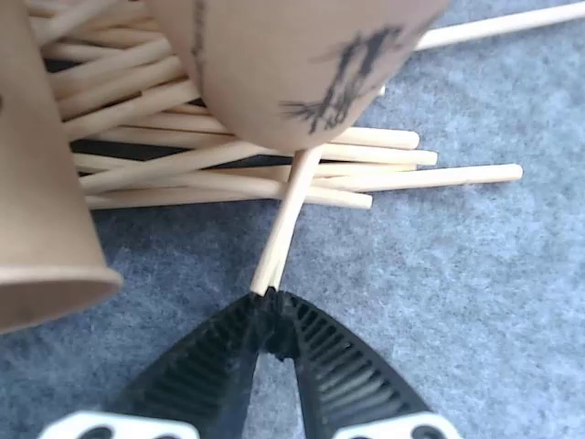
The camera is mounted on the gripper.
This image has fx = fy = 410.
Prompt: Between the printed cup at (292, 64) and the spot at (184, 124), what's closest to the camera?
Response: The printed cup at (292, 64)

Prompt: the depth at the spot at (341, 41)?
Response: 61 mm

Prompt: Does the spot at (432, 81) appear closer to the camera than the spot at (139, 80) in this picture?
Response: No

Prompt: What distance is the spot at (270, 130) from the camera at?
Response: 101 mm

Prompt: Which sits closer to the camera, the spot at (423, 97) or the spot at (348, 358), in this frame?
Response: The spot at (348, 358)

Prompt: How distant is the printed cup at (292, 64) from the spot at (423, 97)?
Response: 94 mm

